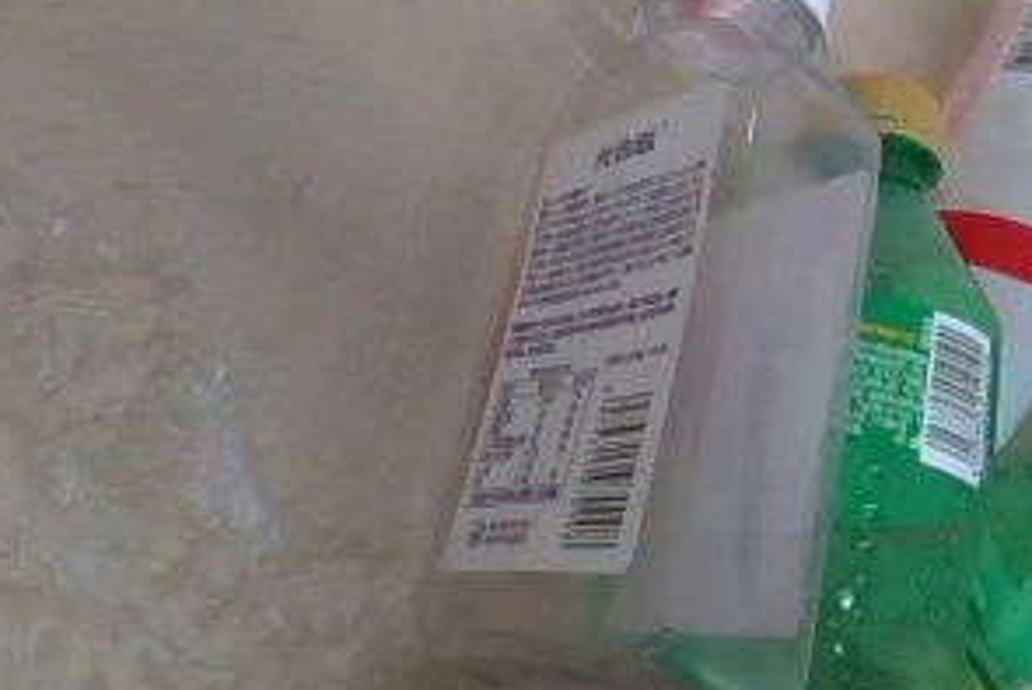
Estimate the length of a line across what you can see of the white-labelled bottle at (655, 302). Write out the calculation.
Actual size: about 6.6 cm
Opposite edges: (519, 270), (850, 349)
Apparent size = sqrt((850 - 519)^2 + (349 - 270)^2) = 340 px
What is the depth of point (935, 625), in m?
0.255
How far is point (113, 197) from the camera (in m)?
0.242
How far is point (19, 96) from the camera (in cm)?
23.6
